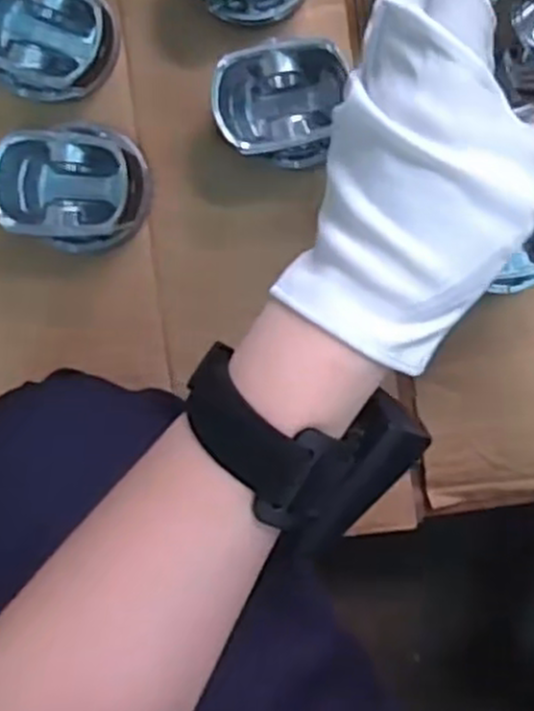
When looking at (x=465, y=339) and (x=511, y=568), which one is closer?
(x=465, y=339)

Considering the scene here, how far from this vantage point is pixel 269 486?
0.892ft

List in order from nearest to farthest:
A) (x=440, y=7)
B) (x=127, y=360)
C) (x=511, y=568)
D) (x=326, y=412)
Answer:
(x=440, y=7)
(x=326, y=412)
(x=127, y=360)
(x=511, y=568)

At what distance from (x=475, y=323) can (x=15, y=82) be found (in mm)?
303

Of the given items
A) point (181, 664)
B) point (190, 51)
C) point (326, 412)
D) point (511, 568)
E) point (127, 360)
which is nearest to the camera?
point (326, 412)

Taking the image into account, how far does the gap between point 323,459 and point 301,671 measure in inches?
6.30

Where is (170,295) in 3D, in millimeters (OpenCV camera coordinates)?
(-57, -39, 477)

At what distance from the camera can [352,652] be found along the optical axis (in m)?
0.44

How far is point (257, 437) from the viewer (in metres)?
0.27

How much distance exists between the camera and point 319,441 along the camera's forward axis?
0.27 metres

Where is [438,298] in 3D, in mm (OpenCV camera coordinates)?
(58, -19, 255)

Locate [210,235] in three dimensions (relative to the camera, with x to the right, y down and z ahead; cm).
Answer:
(-3.3, -7.4, 46.7)

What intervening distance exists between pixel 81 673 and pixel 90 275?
246 mm

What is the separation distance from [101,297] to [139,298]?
22mm

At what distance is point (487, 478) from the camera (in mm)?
466

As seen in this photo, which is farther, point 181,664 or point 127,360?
point 127,360

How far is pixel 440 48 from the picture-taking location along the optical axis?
234mm

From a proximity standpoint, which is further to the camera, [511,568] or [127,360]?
[511,568]

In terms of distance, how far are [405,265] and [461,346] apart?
0.720ft

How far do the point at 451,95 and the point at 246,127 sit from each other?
0.23 meters

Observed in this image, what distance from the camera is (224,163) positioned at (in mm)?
452

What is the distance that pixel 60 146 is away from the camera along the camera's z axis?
42.4cm

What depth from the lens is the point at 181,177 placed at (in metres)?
0.46
